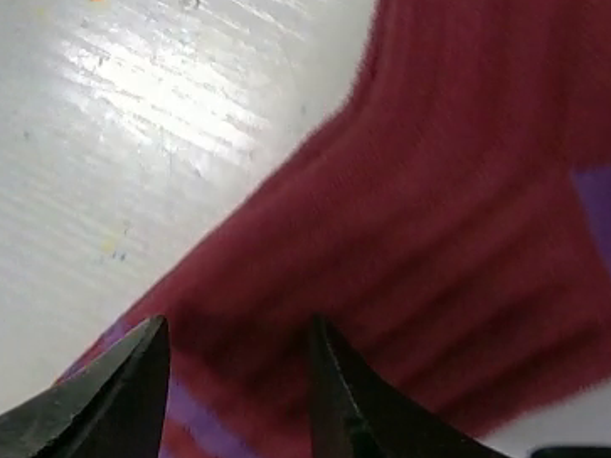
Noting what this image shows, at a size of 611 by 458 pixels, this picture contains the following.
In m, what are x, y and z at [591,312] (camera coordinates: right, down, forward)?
(0.056, 0.016, 0.132)

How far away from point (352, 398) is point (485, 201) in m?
0.052

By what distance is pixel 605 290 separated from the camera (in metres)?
0.130

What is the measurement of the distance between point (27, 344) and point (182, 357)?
5.1cm

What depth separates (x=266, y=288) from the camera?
144 mm

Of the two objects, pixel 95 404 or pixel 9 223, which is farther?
pixel 9 223

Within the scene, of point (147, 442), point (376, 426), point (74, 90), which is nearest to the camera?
point (376, 426)

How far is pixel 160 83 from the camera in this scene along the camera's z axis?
0.466 ft

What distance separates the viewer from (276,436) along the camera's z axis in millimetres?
158

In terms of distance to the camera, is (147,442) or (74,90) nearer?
(147,442)

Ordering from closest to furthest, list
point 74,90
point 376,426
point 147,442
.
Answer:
point 376,426, point 147,442, point 74,90

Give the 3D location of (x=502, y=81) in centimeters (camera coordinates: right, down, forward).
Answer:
(3.5, -2.6, 12.2)

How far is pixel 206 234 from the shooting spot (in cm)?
15.3

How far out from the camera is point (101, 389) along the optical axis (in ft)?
0.315

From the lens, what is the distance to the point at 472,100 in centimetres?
12.4

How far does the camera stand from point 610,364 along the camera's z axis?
136 mm

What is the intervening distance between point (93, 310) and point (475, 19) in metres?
0.113

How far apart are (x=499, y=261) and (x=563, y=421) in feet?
0.162

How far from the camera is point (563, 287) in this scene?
13.2 centimetres

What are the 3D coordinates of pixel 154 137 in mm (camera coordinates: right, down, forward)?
(-34, -20, 147)

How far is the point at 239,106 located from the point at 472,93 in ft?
0.156

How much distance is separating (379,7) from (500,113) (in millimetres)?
30

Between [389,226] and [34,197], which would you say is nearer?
[389,226]
